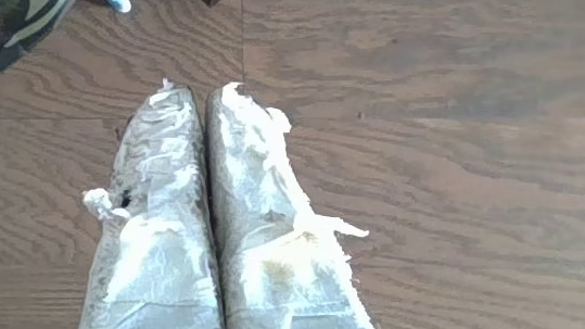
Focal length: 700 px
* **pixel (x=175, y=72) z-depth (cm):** 61.0
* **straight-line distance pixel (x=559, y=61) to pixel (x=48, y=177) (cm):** 45.3
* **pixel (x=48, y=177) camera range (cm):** 58.3
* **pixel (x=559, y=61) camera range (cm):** 66.2
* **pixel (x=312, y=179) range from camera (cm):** 62.2
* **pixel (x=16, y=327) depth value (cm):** 57.1
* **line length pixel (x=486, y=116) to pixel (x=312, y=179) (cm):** 15.9
